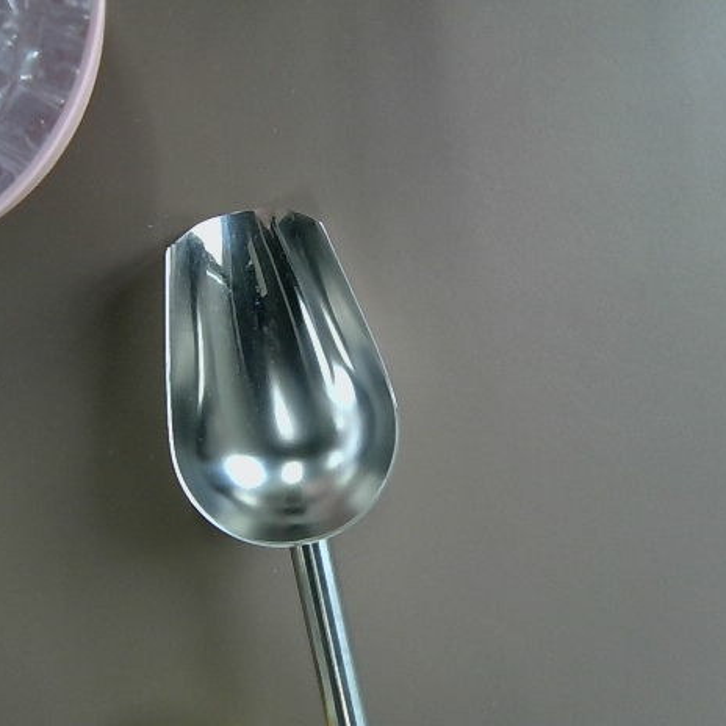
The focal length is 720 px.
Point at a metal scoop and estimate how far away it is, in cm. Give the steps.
Pixel: (279, 393)
Edge pixels: (177, 472), (390, 465)
Apparent size = sqrt((390 - 177)**2 + (472 - 465)**2) = 213 px
True size ~ 9.1 cm
Distance from the camera = focal length * true size / apparent size = 720 * 9.1 / 213 = 30.8 cm
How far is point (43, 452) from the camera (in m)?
0.339
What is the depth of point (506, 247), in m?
0.348
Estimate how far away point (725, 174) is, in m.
0.353
